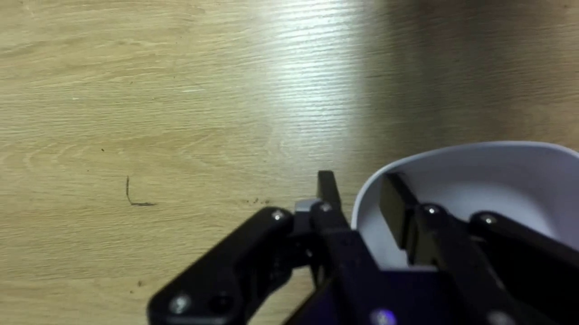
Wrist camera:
* **pixel x=557, y=215 camera distance:** 10 in
* **pixel x=452, y=82 / pixel x=317, y=58 distance:** 5 in
* **sensor-to-pixel x=452, y=82 distance:** 12 in
* **estimated 3D distance, pixel x=388, y=258 to pixel x=413, y=85:** 6 in
* **pixel x=173, y=146 depth (from camera):** 12 in
* **camera depth of pixel x=413, y=85:** 12 in
* **pixel x=356, y=49 depth:** 12 in
* **camera depth of pixel x=317, y=58:** 12 in
